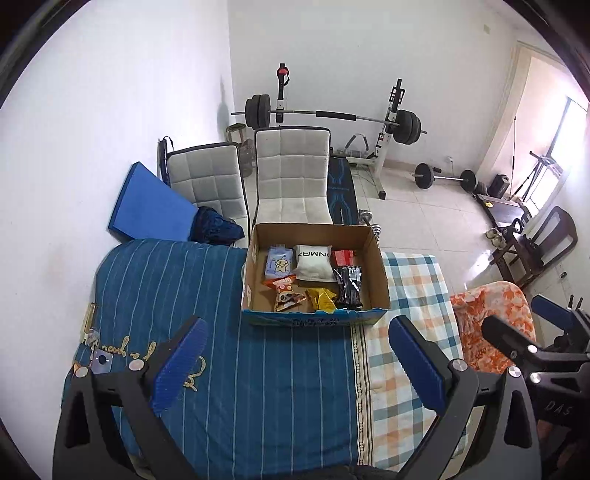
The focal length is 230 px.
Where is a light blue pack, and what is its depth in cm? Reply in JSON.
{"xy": [277, 263], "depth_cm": 61.2}
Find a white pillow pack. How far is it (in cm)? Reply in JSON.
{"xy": [314, 260], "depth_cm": 60.4}
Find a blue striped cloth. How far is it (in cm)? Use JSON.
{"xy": [166, 280], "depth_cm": 58.7}
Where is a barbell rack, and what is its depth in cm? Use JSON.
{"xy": [332, 114], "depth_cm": 159.4}
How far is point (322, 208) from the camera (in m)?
1.25
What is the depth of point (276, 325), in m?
0.54
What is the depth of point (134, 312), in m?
0.51
